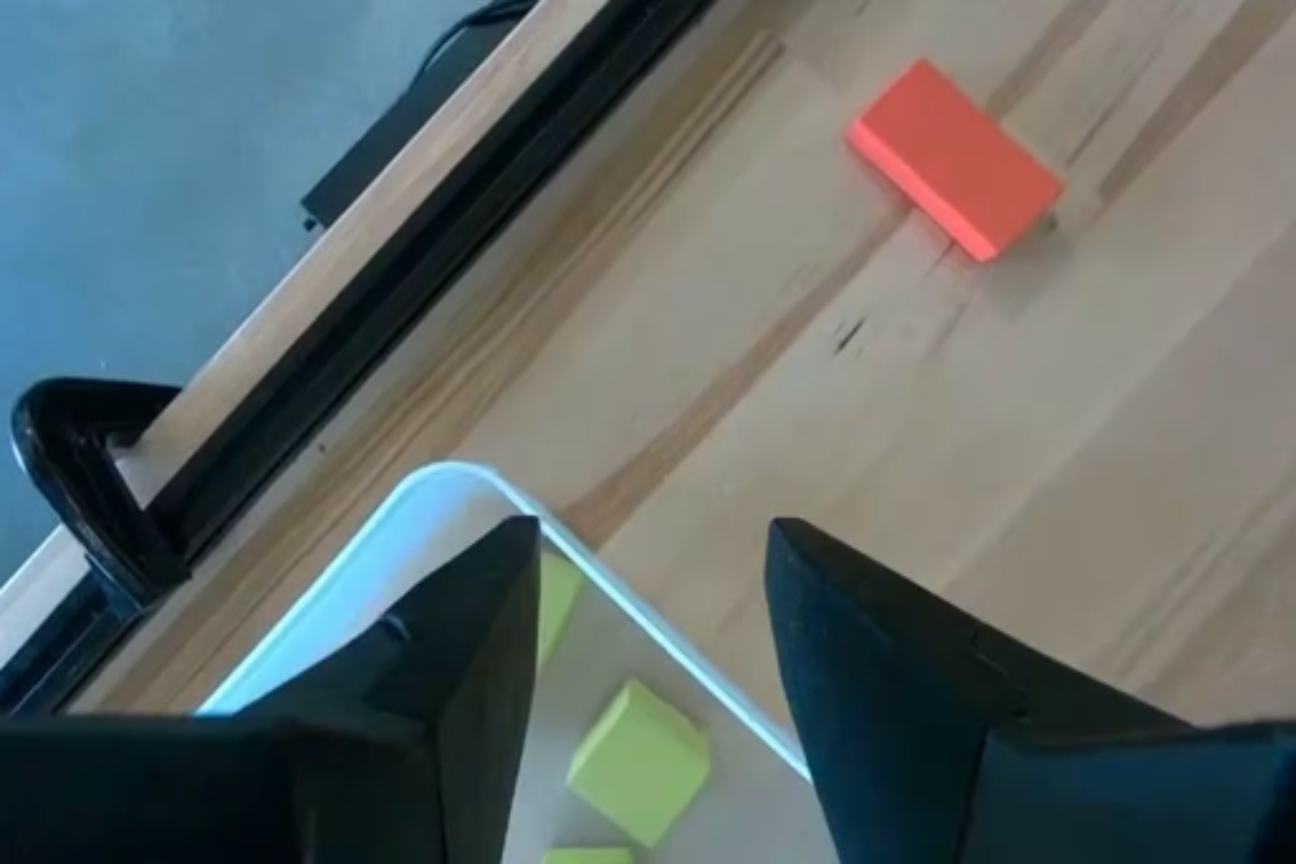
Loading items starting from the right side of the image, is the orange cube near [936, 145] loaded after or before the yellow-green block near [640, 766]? before
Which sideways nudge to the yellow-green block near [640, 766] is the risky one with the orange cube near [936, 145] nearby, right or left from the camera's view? right
